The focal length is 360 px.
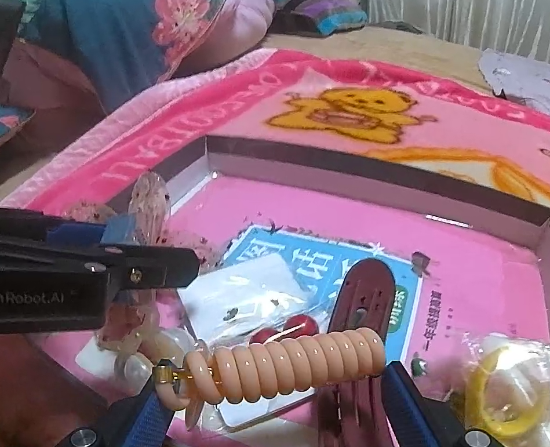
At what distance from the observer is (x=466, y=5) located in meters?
1.854

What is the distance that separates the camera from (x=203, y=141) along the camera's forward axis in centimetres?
31.3

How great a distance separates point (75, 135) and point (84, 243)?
17.65 inches

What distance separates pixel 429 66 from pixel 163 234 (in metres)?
0.804

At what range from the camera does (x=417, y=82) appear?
55.1 centimetres

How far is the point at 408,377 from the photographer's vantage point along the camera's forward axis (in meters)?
0.094

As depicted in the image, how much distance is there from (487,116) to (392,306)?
451mm

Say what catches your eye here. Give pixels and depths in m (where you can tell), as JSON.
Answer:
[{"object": "bagged yellow accessory", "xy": [509, 394], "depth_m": 0.101}, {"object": "blue floral quilt", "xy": [121, 13], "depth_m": 0.401}, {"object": "peach spiral hair tie", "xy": [295, 366]}, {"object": "maroon hair clip", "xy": [367, 297], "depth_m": 0.165}]

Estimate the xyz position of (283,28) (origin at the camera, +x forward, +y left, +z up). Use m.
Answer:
(1.124, -0.026, 0.696)

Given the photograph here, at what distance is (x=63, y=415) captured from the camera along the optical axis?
13.9 cm

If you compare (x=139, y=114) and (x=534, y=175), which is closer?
(x=534, y=175)

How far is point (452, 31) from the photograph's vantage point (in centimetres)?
202.6

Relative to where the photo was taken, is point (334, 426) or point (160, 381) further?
point (334, 426)

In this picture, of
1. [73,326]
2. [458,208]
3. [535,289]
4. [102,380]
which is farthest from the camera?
[458,208]

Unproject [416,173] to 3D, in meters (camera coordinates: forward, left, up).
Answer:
(0.253, -0.106, 0.040)

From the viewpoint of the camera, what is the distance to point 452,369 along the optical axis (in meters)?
0.122

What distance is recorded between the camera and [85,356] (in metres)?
0.168

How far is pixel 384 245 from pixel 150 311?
156 mm
